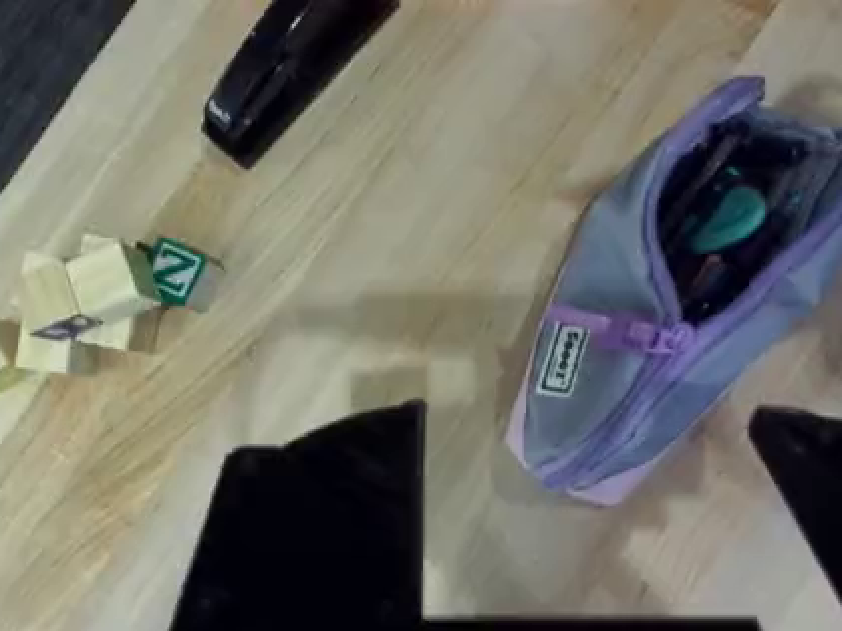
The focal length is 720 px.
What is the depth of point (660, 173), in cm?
32.1
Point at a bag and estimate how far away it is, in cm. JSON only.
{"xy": [626, 300], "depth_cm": 32.5}
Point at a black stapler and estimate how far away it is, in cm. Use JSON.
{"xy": [308, 32], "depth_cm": 38.1}
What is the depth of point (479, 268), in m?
0.406
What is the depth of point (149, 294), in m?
0.369
